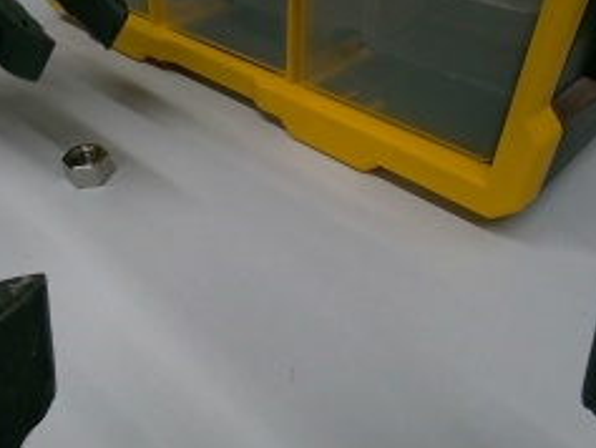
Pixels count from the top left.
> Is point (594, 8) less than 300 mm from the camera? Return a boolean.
True
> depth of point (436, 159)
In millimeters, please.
246
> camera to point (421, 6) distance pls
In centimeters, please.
22.8
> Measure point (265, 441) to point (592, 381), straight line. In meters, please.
0.109
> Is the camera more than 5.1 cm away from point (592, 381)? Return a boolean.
True
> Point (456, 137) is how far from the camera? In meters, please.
0.246
